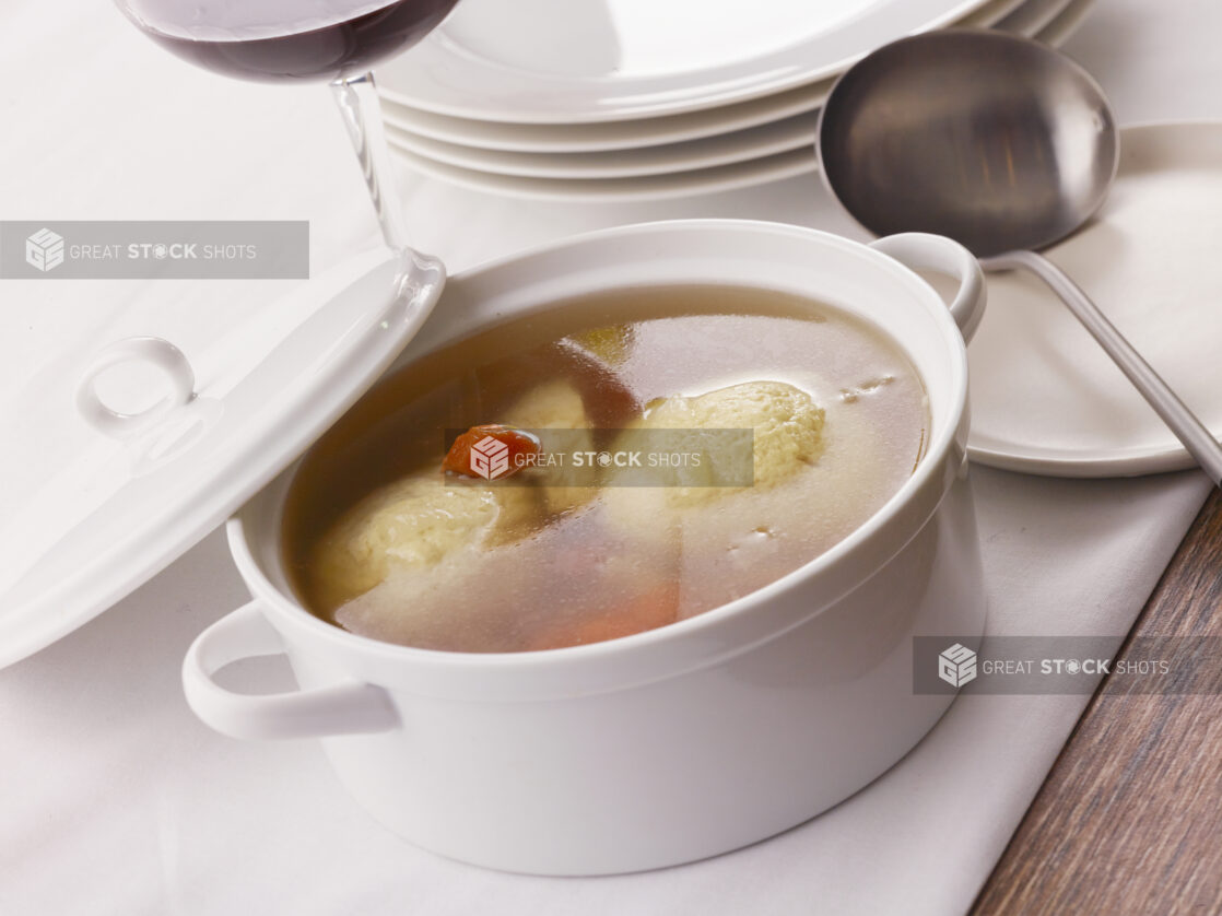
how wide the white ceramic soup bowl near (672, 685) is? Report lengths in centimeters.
The width across the white ceramic soup bowl near (672, 685) works out to 18.6 centimetres.
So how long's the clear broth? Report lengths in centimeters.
The actual length of the clear broth is close to 18.7 centimetres.
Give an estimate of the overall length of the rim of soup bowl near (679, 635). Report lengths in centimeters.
Judging from the image, the rim of soup bowl near (679, 635) is about 17.2 centimetres long.
